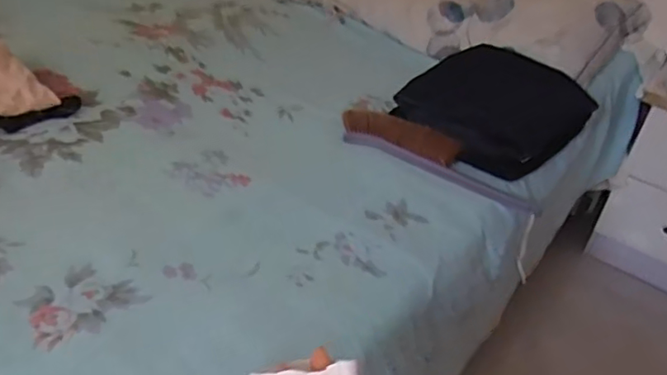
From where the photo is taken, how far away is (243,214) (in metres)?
0.827

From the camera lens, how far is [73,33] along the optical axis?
3.980ft

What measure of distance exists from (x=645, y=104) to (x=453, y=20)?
448 millimetres

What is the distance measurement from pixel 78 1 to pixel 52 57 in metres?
0.326

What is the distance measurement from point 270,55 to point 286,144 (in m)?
0.326

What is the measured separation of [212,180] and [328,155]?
0.197 m

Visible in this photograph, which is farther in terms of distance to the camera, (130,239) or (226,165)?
(226,165)

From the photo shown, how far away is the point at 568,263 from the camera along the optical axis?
4.974ft

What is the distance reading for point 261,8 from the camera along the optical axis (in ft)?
4.790

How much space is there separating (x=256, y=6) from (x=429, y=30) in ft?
1.447

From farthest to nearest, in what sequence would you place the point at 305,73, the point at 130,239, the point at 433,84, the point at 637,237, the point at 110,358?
the point at 637,237
the point at 305,73
the point at 433,84
the point at 130,239
the point at 110,358

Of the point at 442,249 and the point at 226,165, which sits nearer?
the point at 442,249

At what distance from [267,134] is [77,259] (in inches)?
15.48

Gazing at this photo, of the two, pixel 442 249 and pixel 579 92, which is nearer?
pixel 442 249

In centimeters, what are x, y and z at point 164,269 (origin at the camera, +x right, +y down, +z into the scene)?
(-20.9, 10.2, 73.2)

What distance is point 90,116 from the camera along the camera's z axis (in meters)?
0.985

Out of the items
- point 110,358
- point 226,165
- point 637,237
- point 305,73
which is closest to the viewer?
point 110,358

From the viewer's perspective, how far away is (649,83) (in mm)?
1291

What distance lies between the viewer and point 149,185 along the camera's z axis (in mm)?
866

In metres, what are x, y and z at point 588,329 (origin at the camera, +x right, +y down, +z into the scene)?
(0.630, 0.351, 1.457)

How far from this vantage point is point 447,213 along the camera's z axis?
0.868 metres

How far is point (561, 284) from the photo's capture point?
1.490 metres

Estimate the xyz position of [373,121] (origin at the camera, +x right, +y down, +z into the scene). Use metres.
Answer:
(0.071, -0.116, 1.041)
